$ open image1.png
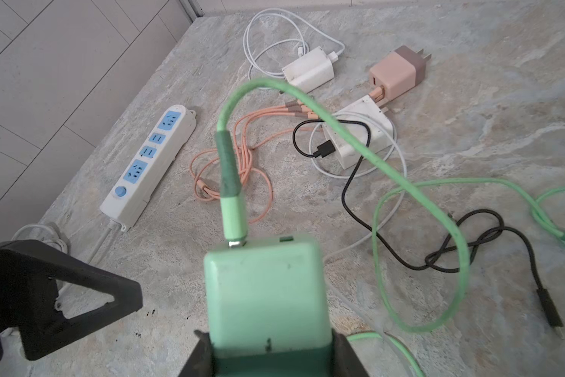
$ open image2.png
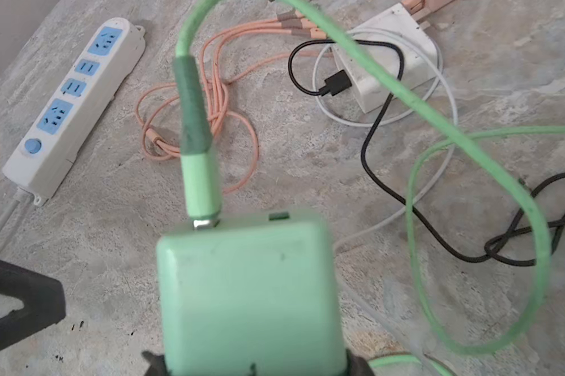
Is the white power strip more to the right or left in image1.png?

left

